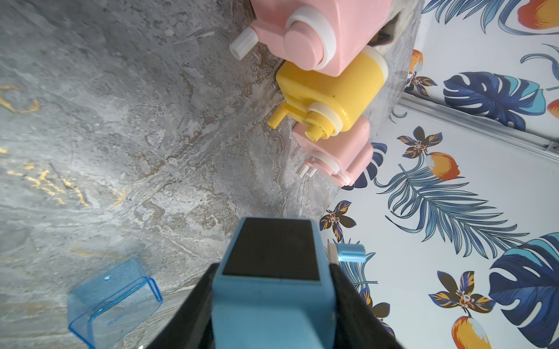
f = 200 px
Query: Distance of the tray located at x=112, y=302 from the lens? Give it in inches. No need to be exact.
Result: 7 in
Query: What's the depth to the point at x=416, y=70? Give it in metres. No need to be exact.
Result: 0.59 m
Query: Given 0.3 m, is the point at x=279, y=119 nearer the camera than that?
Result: yes
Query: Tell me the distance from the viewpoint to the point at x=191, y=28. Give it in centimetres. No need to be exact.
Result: 13 cm
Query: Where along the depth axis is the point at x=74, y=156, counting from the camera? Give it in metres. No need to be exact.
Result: 0.11 m
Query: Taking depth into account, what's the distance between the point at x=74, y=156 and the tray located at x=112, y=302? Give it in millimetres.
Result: 151 mm
